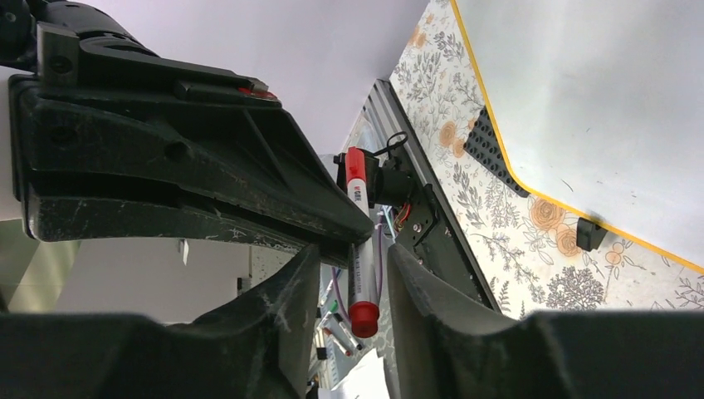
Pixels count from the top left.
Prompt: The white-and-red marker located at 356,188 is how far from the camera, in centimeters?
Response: 19.5 cm

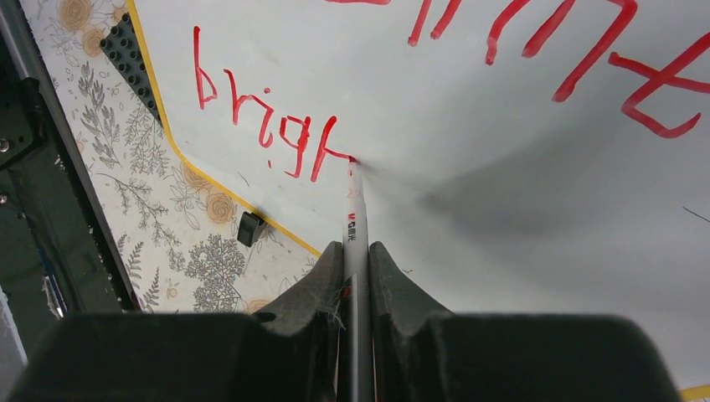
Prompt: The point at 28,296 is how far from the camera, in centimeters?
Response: 35.4 cm

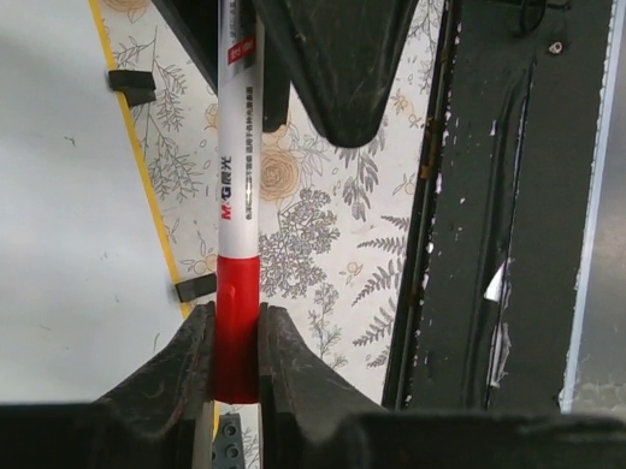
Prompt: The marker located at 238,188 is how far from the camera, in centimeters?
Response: 12.1 cm

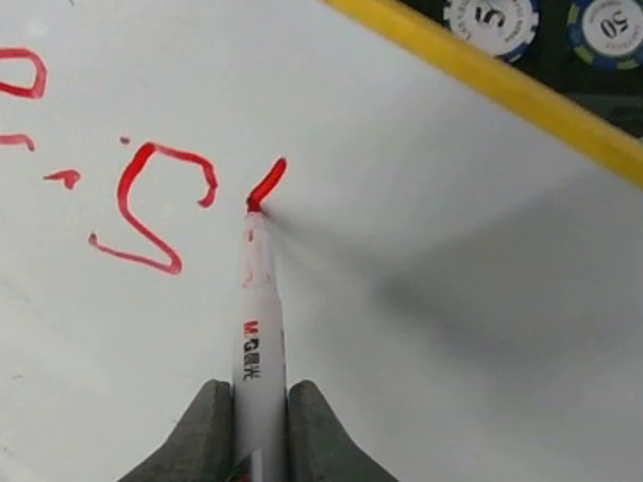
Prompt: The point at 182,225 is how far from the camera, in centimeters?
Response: 19.8 cm

